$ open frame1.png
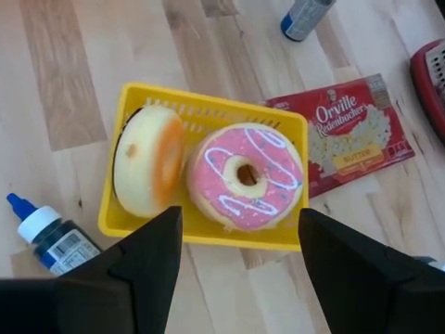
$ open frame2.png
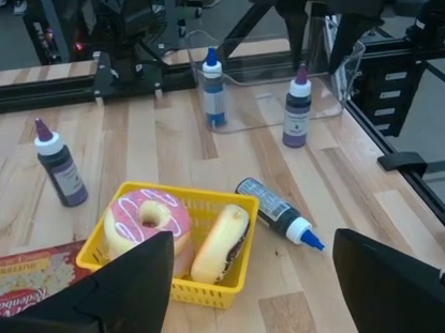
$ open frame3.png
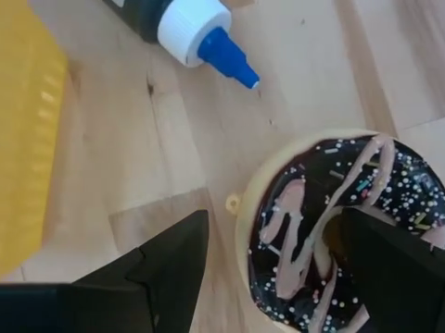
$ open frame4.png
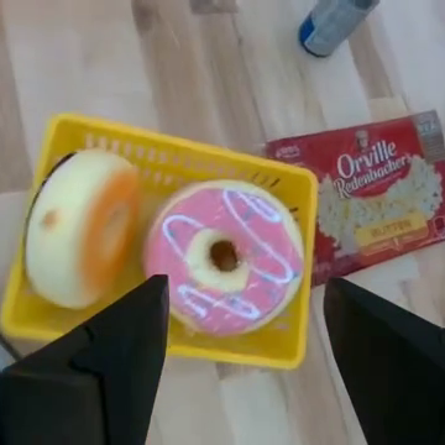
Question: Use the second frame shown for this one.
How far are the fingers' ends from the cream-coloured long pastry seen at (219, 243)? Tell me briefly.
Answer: I estimate 19.3 cm.

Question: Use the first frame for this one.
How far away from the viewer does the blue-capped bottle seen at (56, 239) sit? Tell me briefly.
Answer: I'd say 21.0 cm.

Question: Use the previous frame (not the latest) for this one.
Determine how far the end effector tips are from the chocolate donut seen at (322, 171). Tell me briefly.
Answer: I estimate 2.4 cm.

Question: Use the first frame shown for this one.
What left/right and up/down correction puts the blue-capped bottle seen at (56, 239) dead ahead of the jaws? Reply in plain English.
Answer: 12.1 cm to the left and 6.5 cm down to line up with the blue-capped bottle seen at (56, 239).

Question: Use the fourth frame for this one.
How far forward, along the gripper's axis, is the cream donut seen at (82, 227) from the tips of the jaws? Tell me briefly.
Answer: 7.0 cm from the fingertips.

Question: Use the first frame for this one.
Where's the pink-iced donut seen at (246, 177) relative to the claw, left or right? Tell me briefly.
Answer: Going by the photo, right.

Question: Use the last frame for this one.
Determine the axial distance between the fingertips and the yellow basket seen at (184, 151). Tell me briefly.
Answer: It's 12.8 cm.

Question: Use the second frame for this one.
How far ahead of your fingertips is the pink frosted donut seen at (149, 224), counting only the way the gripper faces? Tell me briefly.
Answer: Close to 21.5 cm.

